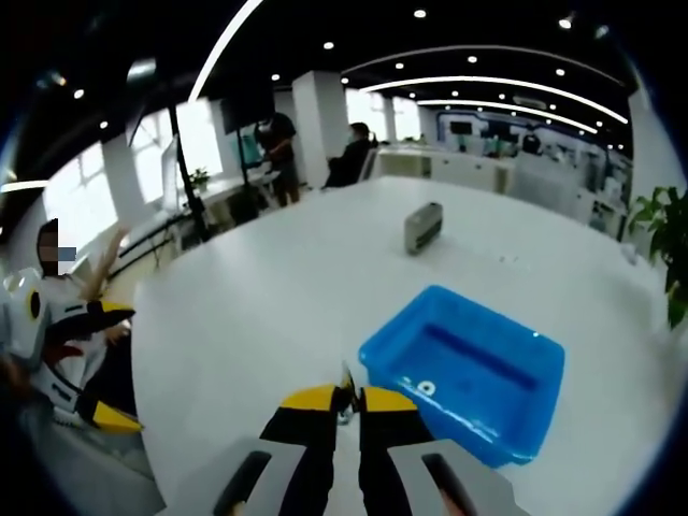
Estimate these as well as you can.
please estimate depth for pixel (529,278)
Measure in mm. 298 mm
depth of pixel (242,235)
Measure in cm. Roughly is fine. 58 cm
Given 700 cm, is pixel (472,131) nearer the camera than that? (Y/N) Y
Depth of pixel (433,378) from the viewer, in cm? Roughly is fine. 20 cm
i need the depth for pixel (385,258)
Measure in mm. 394 mm
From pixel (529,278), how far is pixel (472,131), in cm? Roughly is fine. 491 cm
